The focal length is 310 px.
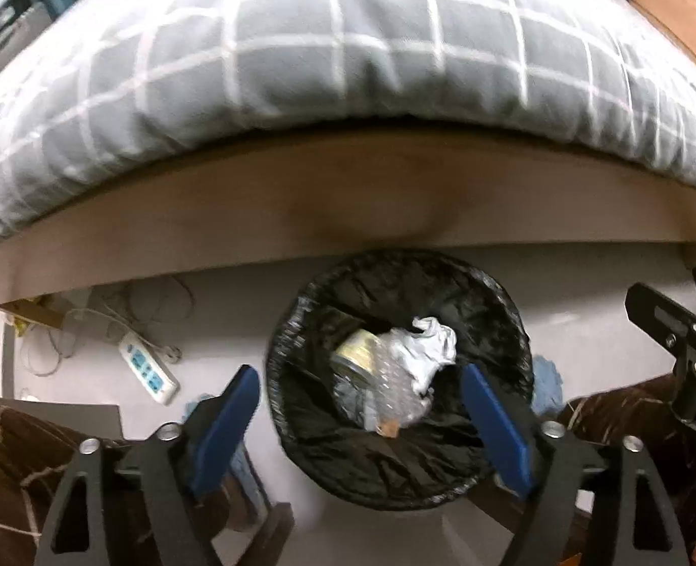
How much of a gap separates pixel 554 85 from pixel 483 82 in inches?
1.77

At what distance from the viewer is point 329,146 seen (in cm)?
17.8

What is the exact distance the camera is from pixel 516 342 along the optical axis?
29.6cm

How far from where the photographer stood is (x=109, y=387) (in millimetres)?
515

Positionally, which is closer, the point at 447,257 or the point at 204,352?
the point at 447,257

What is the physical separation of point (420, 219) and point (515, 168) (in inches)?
4.01

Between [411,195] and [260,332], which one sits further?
[260,332]

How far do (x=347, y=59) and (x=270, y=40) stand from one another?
35 mm

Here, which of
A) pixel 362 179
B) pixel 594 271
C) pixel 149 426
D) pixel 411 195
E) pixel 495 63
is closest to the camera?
pixel 495 63

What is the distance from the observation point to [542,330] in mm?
549

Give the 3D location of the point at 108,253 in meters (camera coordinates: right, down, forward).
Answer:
(-0.259, -0.033, 0.262)

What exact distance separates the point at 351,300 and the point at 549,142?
0.28 meters

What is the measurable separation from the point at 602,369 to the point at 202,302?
2.933ft

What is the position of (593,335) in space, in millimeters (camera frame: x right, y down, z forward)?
(562, 117, 542)

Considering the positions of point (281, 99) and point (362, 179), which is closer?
point (281, 99)

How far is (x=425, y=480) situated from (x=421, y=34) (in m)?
0.37

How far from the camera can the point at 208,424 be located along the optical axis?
2.91 inches

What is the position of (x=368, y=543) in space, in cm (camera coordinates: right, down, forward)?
(3.3, 49.0, 43.3)

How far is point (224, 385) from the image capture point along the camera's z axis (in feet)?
1.73

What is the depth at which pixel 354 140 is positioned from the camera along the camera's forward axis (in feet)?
0.58

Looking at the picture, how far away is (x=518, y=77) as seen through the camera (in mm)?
113

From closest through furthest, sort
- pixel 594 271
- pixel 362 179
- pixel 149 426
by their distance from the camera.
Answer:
pixel 362 179 < pixel 149 426 < pixel 594 271

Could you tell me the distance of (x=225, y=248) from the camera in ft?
0.96
